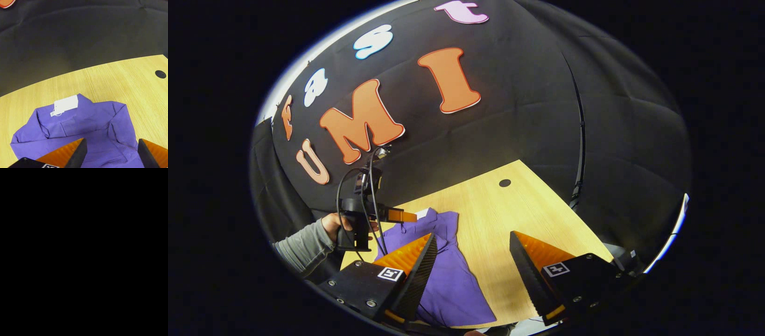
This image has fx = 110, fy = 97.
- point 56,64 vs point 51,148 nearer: point 51,148
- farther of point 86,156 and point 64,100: point 64,100
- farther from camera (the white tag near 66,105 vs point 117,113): the white tag near 66,105
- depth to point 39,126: 35 centimetres
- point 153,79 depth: 41 centimetres
